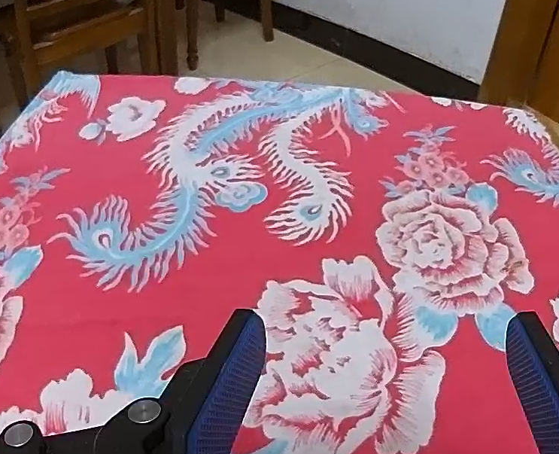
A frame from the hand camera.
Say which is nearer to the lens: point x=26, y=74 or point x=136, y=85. point x=136, y=85
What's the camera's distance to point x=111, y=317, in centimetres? ~27.0 centimetres
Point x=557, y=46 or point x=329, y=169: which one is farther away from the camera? point x=557, y=46
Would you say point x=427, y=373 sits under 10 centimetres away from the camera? no
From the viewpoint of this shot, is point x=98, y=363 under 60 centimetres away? yes
